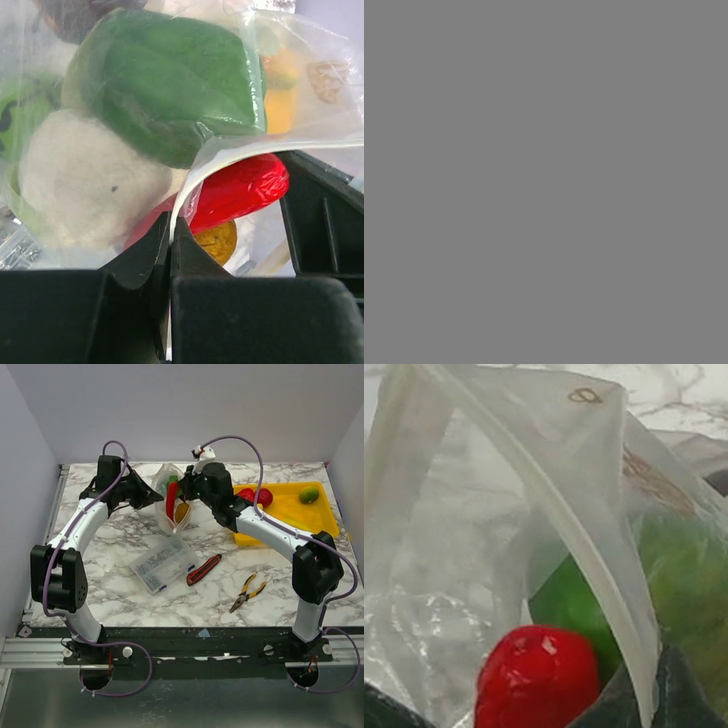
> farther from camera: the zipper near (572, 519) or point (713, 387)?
Point (713, 387) lies farther out.
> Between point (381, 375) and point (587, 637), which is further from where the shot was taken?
It's point (381, 375).
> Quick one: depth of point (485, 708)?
The camera is 15.3 cm from point (485, 708).
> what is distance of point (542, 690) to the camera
I'd say 14.8 cm.
